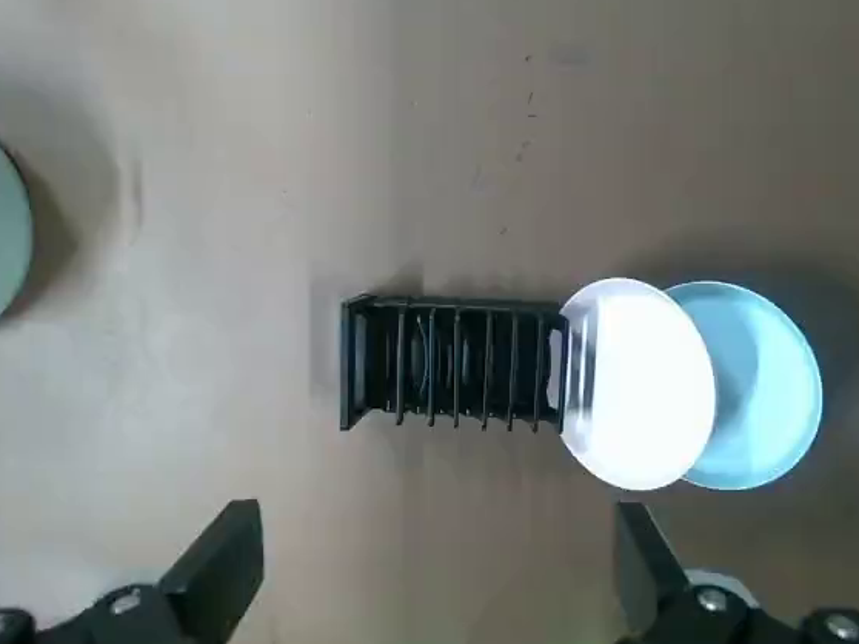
[INFO] the white plate at (638,384) lateral position vs fingertips (m; count left as positive): -0.156
[INFO] the light blue plate at (768,379) left/right of gripper: right
[INFO] end effector to the white plate at (638,384) axial (m): 0.383
[INFO] remaining fingertip advance to the light blue plate at (768,379) (m): 0.355
